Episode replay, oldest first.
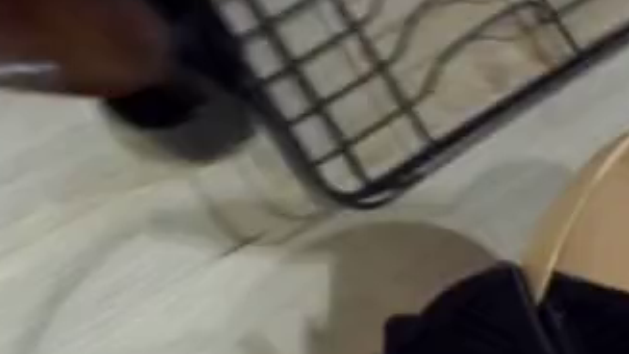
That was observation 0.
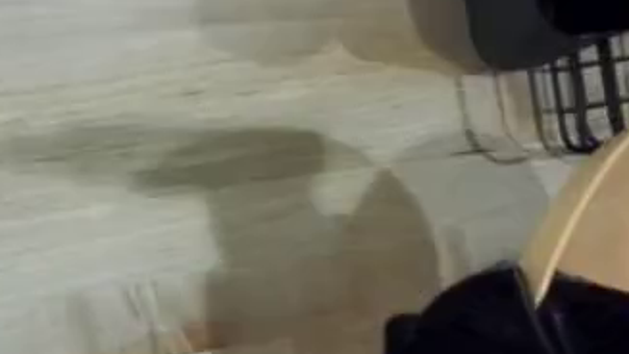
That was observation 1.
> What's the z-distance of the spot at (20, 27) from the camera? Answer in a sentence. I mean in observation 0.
The photo places the spot at (20, 27) at a depth of 0.178 m.
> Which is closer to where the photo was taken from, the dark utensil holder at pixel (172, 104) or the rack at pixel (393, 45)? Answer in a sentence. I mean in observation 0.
The dark utensil holder at pixel (172, 104) and the rack at pixel (393, 45) differ in depth, and the closer of them is the dark utensil holder.
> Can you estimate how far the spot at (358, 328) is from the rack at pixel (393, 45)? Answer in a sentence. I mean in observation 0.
A string stretched from the rack at pixel (393, 45) to the spot at (358, 328) would measure 0.174 m.
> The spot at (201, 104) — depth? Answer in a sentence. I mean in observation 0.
The depth at the spot at (201, 104) is 0.290 m.
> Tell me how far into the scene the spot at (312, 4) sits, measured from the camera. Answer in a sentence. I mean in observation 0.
The range from the camera to the spot at (312, 4) is 0.437 m.
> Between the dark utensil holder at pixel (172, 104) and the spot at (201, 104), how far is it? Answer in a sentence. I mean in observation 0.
The estimated distance from the dark utensil holder at pixel (172, 104) to the spot at (201, 104) is 0.013 m.
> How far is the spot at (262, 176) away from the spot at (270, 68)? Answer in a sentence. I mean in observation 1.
Measured in 3D, the distance from the spot at (262, 176) to the spot at (270, 68) is 0.064 m.
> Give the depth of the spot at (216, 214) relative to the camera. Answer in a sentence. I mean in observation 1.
The estimated depth of the spot at (216, 214) from the camera is 0.408 m.
